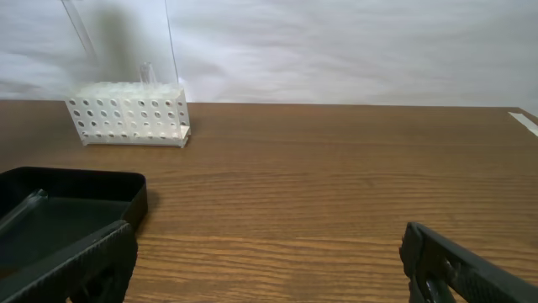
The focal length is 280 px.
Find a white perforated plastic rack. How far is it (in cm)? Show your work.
Pixel: (126, 113)
Endpoints: (69, 112), (187, 115)
Size in pixels = √((187 - 69)² + (115 - 112)²) = 118 px
Real size ≈ 18.8 cm
Distance from the camera = focal length × real size / size in pixels = 280 × 18.8 / 118 = 44.6 cm
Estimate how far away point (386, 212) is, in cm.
33.7
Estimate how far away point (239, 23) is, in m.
0.54
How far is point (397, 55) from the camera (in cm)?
55.6
